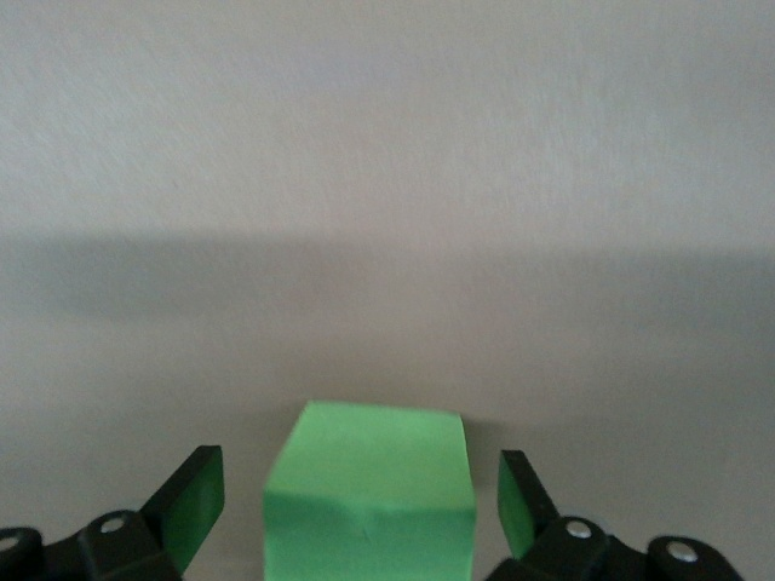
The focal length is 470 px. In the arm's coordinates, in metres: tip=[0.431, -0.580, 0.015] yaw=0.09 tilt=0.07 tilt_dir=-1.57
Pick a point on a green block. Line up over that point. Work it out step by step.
Green block: at (366, 492)
Going straight down, the gripper lands at: (361, 473)
Error right in the picture ≈ 0.003 m
Error up in the picture ≈ 0.014 m, ignoring height (the point only appears below the landing spot because of the viewpoint)
Picture right, in the arm's axes = (cos(yaw), sin(yaw)) = (cos(0.09), sin(0.09)) = (0.996, 0.090)
Picture up, in the arm's axes = (-sin(yaw), cos(yaw)) = (-0.090, 0.996)
Move = error right × picture right + error up × picture up = 0.003 × (0.996, 0.090) + 0.014 × (-0.090, 0.996) = (0.002, 0.014) m
Goal = tip + move = (0.431, -0.580) + (0.002, 0.014) = (0.433, -0.566) m
Distance to move = √(0.002² + 0.014²) = 0.014 m
Lined up before the move (within 0.02 m)? 0.014 < 0.02, so yes
